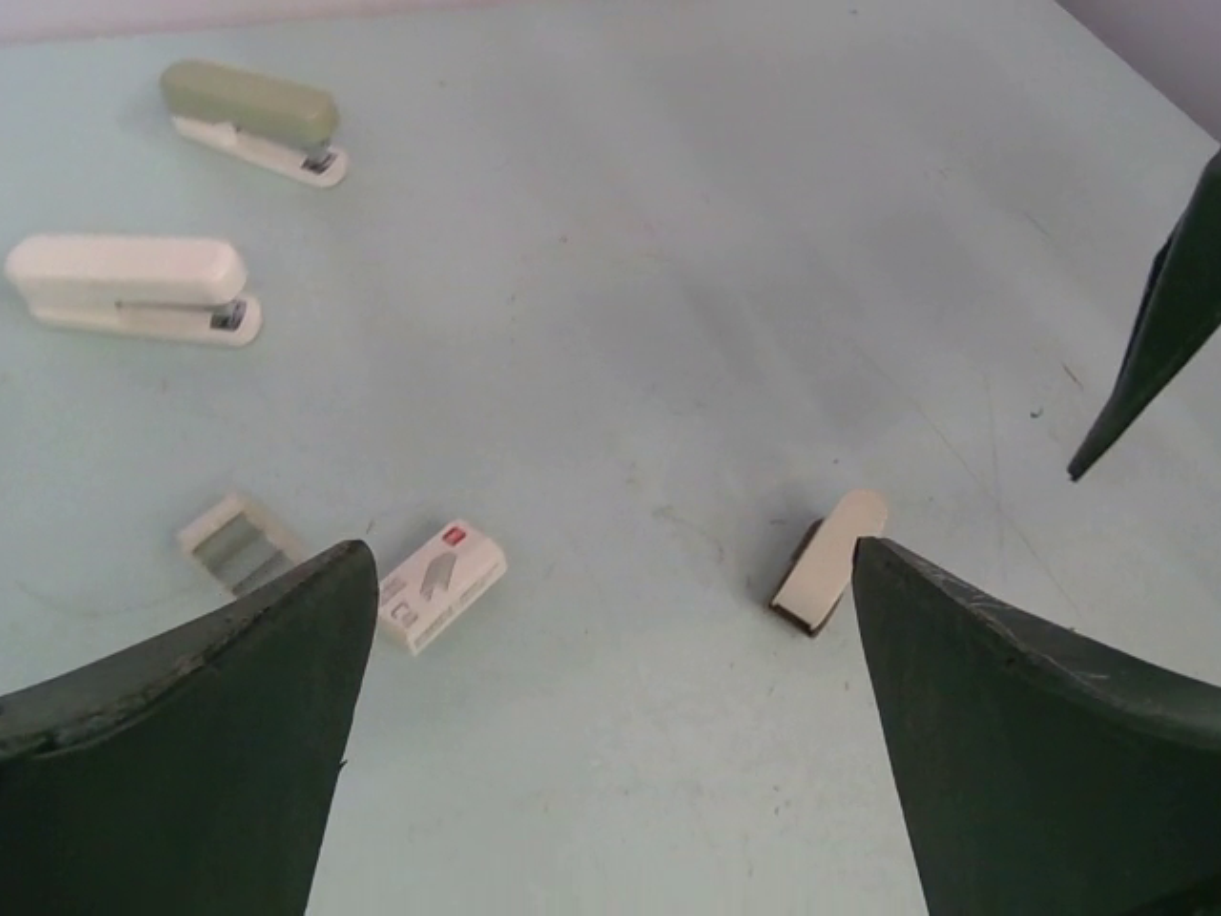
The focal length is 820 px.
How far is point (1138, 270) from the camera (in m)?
0.566
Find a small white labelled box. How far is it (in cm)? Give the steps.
Pixel: (453, 571)
Edge pixels: (412, 556), (462, 611)
Size in the image = sqrt((462 - 412)^2 + (611 - 556)^2) = 74 px
True size: about 3.2 cm
Distance from the camera = focal length * true size / size in the image = 820 * 3.2 / 74 = 35.5 cm
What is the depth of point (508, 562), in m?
0.371
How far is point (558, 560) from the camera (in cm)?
37.6
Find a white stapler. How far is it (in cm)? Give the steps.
Pixel: (115, 285)
Edge pixels: (6, 271), (247, 295)
Size in the image = sqrt((247 - 6)^2 + (295 - 271)^2) = 242 px
True size: about 10.5 cm
Distance from the camera = focal length * true size / size in the image = 820 * 10.5 / 242 = 35.6 cm
